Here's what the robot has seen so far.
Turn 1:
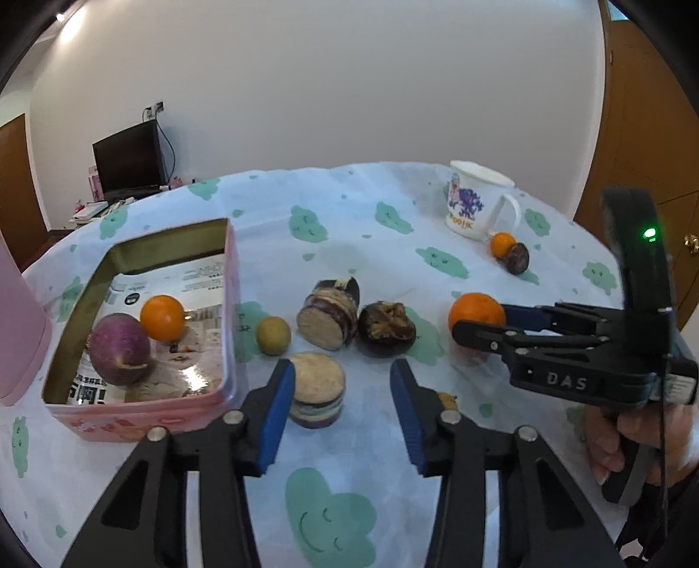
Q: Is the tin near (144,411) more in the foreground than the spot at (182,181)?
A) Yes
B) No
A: A
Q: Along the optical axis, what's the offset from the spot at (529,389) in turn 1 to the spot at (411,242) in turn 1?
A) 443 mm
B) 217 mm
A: B
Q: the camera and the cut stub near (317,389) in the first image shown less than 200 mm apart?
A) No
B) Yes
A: B
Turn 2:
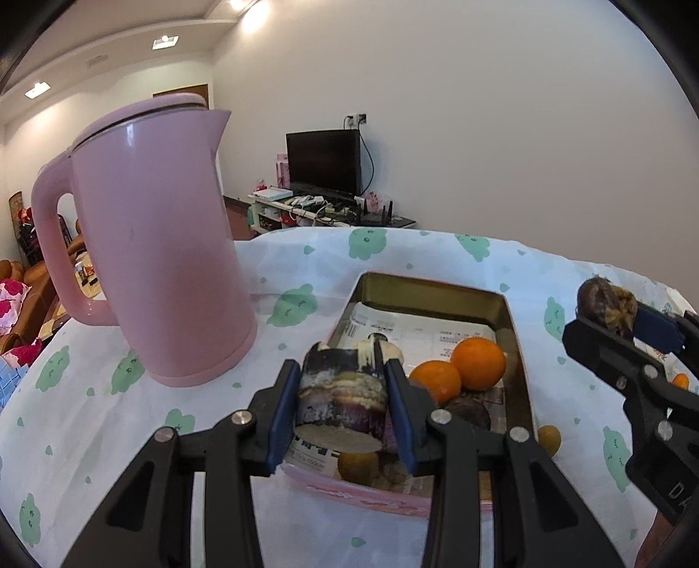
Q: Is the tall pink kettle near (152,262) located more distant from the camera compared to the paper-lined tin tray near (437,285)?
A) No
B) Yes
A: A
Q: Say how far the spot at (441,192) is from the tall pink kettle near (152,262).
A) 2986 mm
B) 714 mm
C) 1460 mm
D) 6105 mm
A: C
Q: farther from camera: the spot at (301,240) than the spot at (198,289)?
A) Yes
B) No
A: A
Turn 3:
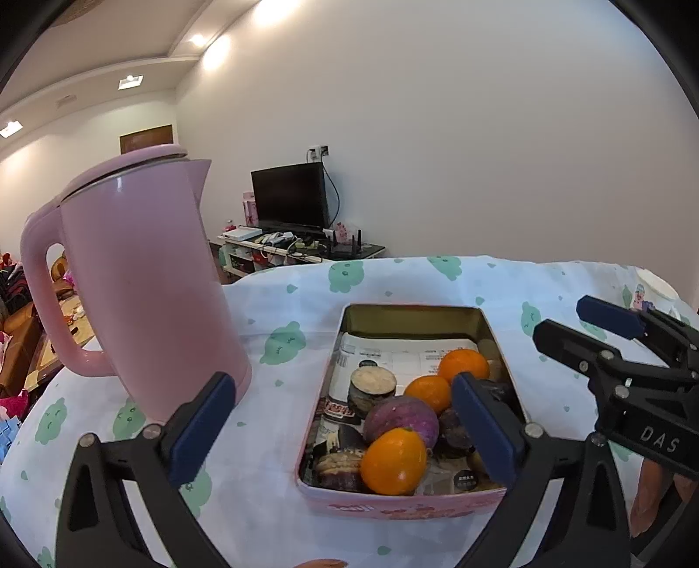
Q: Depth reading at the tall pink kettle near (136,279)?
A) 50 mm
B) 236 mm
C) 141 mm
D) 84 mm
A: C
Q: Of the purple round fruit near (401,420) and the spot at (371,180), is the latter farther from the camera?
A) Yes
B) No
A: A
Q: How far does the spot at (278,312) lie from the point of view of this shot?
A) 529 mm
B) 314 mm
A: B
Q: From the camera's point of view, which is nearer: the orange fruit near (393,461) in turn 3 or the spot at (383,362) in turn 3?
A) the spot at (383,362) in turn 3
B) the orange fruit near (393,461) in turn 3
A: B
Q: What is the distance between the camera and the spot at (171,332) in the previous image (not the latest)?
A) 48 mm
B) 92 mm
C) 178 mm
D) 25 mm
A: C
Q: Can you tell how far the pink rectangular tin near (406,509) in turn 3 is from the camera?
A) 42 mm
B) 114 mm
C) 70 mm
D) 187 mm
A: B
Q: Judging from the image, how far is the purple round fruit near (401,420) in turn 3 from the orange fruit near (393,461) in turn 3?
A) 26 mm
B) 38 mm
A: B
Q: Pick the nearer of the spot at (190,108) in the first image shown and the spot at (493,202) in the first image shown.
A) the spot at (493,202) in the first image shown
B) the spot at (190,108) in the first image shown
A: A
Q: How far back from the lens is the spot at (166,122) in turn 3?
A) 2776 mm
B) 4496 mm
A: A
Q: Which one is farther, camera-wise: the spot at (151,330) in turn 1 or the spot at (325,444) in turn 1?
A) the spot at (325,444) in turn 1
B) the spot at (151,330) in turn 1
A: B
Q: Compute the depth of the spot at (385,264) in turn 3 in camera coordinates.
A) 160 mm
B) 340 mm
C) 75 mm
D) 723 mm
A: B
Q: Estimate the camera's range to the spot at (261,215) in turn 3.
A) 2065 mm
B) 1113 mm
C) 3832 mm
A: A
